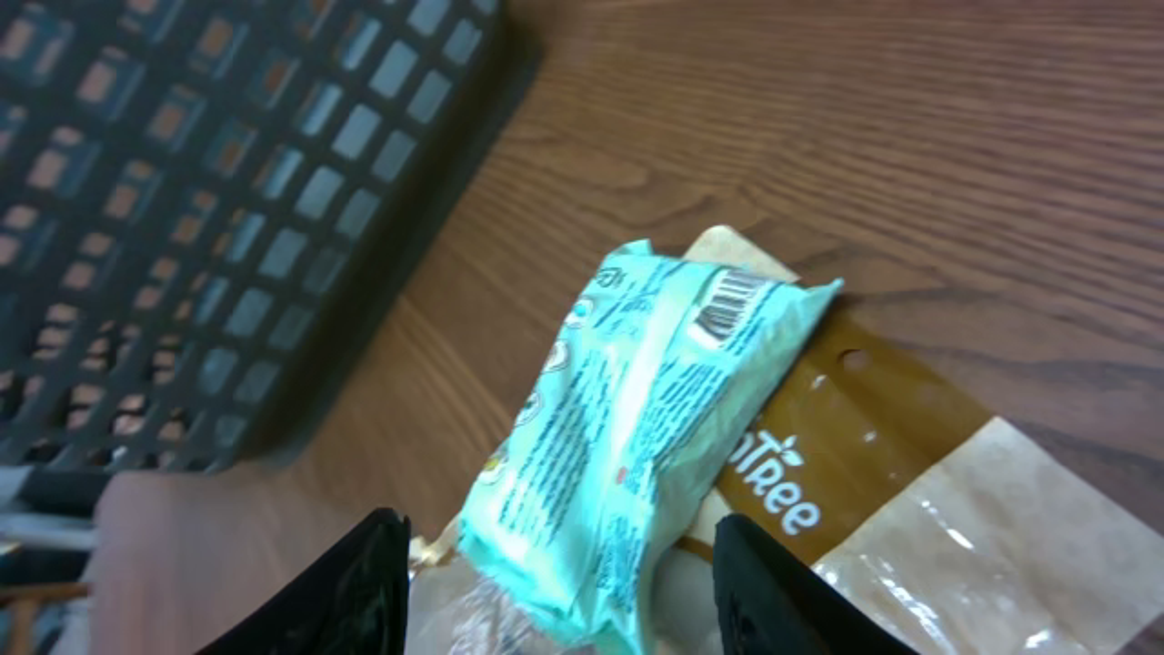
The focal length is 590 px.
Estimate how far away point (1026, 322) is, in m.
0.149
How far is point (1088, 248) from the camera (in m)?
0.146
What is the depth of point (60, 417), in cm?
27.2
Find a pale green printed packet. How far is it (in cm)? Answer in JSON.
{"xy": [684, 333], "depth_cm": 16.9}
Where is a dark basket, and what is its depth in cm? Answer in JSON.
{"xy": [244, 137], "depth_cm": 26.6}
